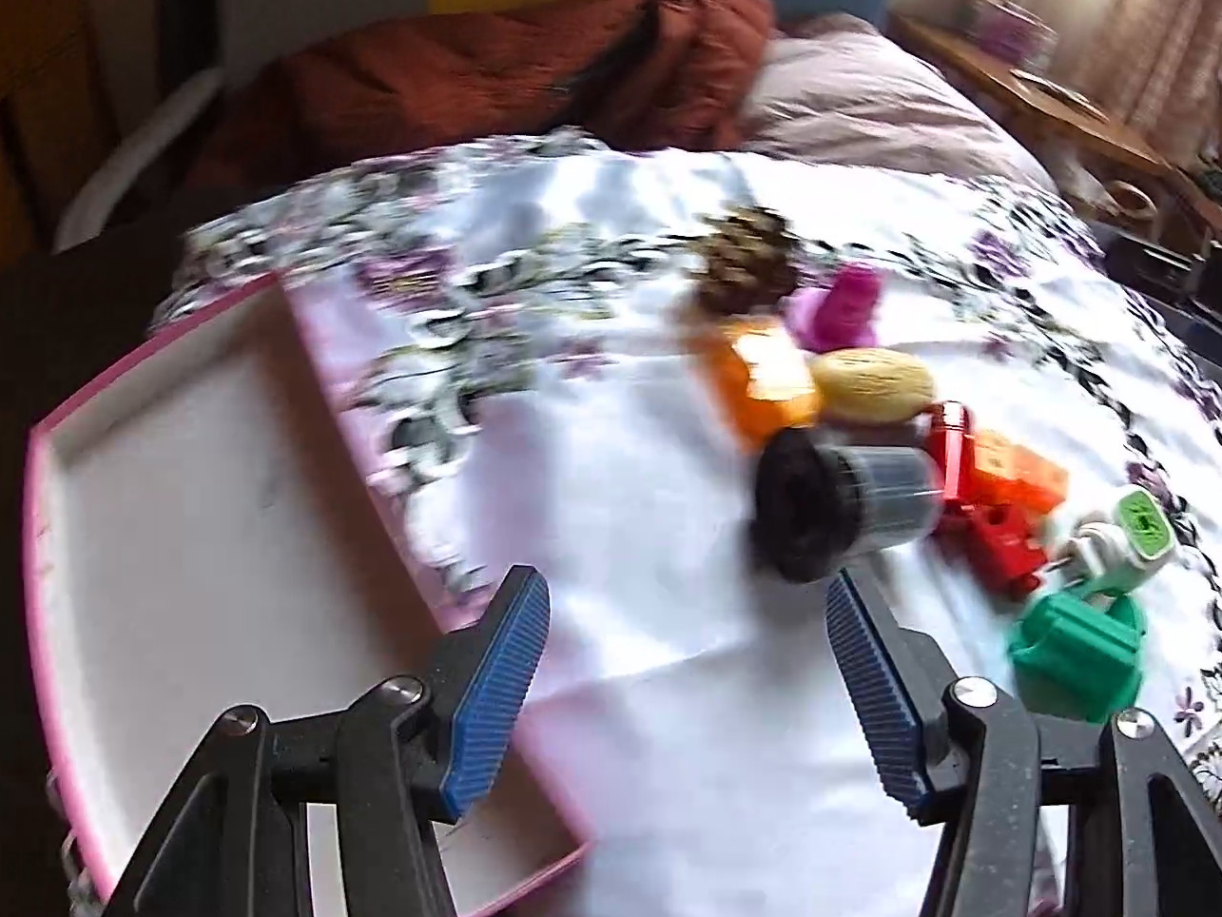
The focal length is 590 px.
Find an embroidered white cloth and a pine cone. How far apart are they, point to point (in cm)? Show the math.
Embroidered white cloth: at (664, 613), depth ≈ 20.7 cm
Pine cone: at (746, 259), depth ≈ 28.8 cm
Gap across the image ≈ 15.7 cm
Depth gap = 28.8 - 20.7 = 8.1 cm
Straight-line distance = sqrt(gap across the image^2 + depth gap^2) = sqrt(15.7^2 + 8.1^2) = 17.7 cm
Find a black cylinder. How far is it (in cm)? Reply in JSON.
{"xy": [840, 503], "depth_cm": 19.5}
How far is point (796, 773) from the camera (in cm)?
17.5
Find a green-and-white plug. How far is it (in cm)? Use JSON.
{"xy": [1120, 536], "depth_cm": 21.9}
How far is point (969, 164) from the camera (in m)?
0.56
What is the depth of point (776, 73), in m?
0.64
